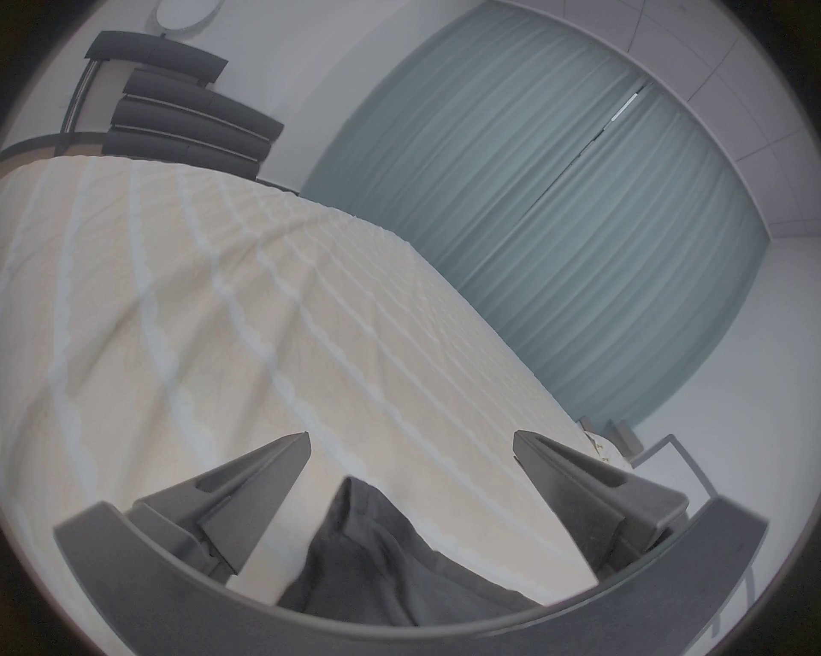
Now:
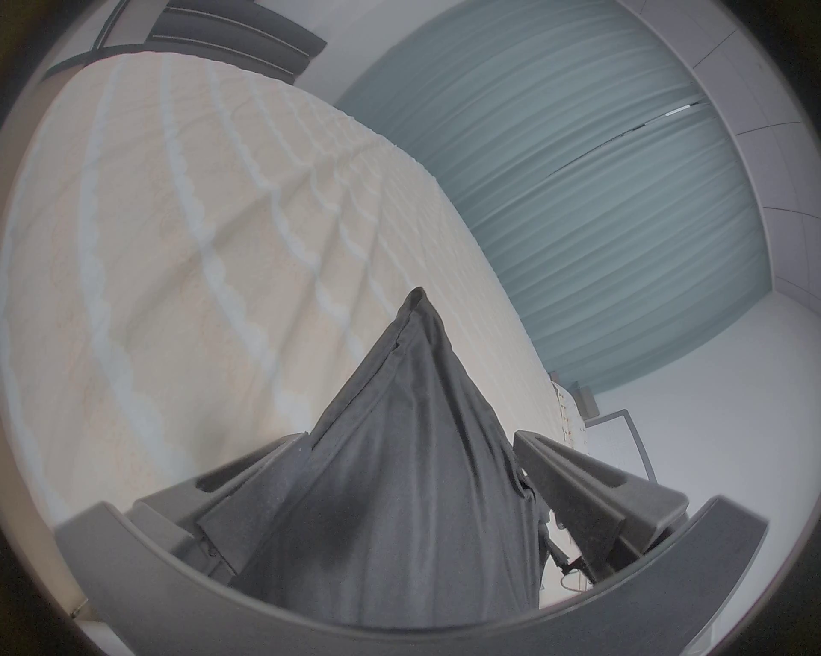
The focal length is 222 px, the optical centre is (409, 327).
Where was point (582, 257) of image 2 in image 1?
[584, 288]
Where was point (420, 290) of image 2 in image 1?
[356, 480]
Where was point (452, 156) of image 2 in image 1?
[425, 216]
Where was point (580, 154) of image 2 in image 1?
[553, 181]
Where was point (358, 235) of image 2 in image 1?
[217, 403]
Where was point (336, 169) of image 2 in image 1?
[213, 273]
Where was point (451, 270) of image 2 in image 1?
[435, 371]
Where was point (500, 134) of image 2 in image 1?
[469, 182]
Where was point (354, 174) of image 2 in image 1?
[254, 270]
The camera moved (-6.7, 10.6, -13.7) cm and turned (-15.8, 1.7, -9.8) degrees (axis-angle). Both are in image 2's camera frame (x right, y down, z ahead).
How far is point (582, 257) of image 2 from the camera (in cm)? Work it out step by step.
In image 1: (584, 288)
Lens distortion: too large to triangulate
Estimated depth ≈ 121.4 cm
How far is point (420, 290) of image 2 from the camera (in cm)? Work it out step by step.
In image 1: (356, 480)
Lens distortion: too large to triangulate
Estimated depth ≈ 28.8 cm
